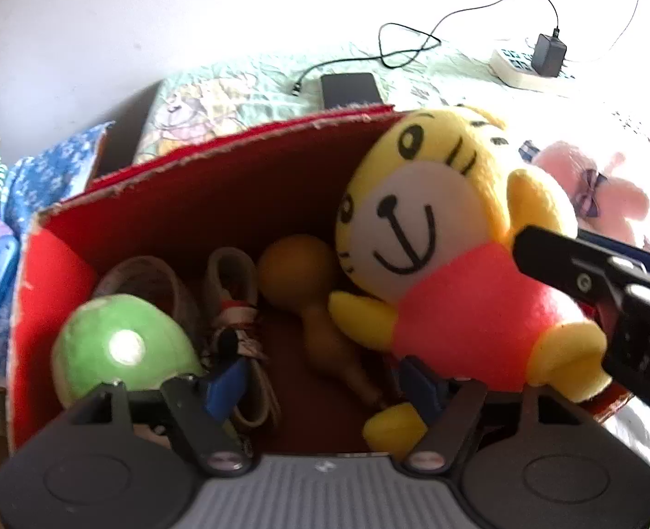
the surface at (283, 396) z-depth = 22 cm
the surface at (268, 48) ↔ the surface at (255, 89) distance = 14 cm
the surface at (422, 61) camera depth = 46 cm
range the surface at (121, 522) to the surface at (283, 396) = 19 cm
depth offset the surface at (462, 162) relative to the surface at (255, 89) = -29 cm
